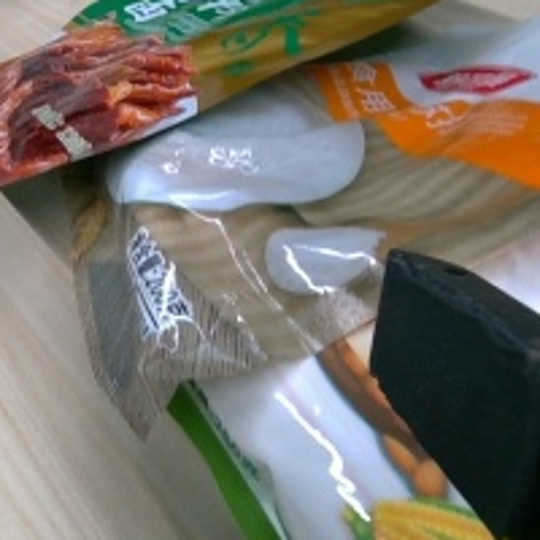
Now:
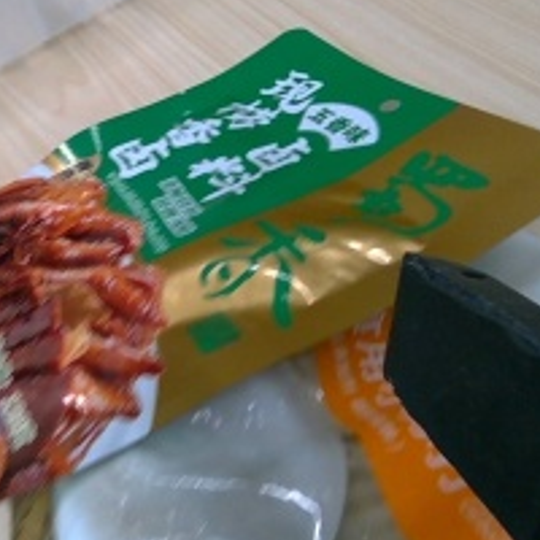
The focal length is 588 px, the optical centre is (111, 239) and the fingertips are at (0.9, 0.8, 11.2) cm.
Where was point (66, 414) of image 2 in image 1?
[118, 128]
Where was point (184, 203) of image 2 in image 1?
[196, 22]
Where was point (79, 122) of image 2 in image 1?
[92, 0]
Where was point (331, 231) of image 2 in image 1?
[326, 10]
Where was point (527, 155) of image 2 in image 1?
out of view
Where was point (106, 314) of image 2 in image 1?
[143, 73]
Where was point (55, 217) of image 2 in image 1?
[82, 47]
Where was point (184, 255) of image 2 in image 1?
[205, 38]
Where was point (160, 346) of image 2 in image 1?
[193, 83]
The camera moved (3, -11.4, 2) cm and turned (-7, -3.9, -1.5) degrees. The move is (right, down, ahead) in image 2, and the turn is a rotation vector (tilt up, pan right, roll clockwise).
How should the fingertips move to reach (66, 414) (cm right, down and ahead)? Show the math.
Match in image 1: (118, 128)
Lens distortion: small
Corrected for the turn = (118, 128) rotated by (7, 3.9, 1.5) degrees = (163, 52)
Shift in y = 52 - 414 = -362 px
Pixels from centre = 52 - 239 = -187 px
Depth = (focal length * move down - pixels from centre * move ahead) / shift = (588 * (-11.4) - (-187) * 2) / (-362) = (-6703.2 - (-374)) / (-362) = -6329.2 / (-362) = 17.5 cm
Right of the camera = (x - centre x) * depth / focal length = (66 - 111) * 17.5 / 588 = -1.3 cm
Down from the camera = (y - centre y) * depth / focal length = (414 - 239) * 17.5 / 588 = 5.2 cm
Offset = (right, down, depth) - fingertips = (-1.3, 5.2, 17.5) - (0.9, 0.8, 11.2) = (-2.2, 4.4, 6.3) cm
Between the fingers? no
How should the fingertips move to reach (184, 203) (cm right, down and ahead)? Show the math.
Match in image 1: (196, 22)
Lens distortion: small
Corrected for the turn = (196, 22) rotated by (7, 3.9, 1.5) degrees = (250, -64)
Shift in y = -64 - 203 = -267 px
Pixels from centre = -64 - 239 = -303 px
Depth = (focal length * move down - pixels from centre * move ahead) / shift = (588 * (-11.4) - (-303) * 2) / (-267) = (-6703.2 - (-606)) / (-267) = -6097.2 / (-267) = 22.8 cm
Right of the camera = (x - centre x) * depth / focal length = (184 - 111) * 22.8 / 588 = 2.8 cm
Down from the camera = (y - centre y) * depth / focal length = (203 - 239) * 22.8 / 588 = -1.4 cm
Offset = (right, down, depth) - fingertips = (2.8, -1.4, 22.8) - (0.9, 0.8, 11.2) = (1.9, -2.2, 11.6) cm
Between the fingers? no
